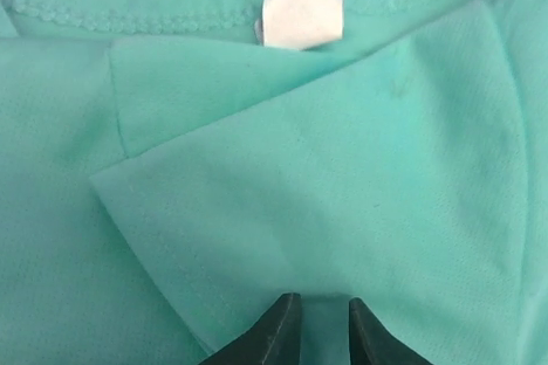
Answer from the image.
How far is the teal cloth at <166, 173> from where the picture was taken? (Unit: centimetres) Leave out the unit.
14.3
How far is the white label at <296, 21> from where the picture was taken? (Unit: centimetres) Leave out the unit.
15.5
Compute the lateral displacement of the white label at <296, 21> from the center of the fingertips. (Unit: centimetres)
left 0.9
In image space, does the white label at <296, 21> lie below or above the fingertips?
above
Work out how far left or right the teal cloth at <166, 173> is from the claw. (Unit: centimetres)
left 4.8
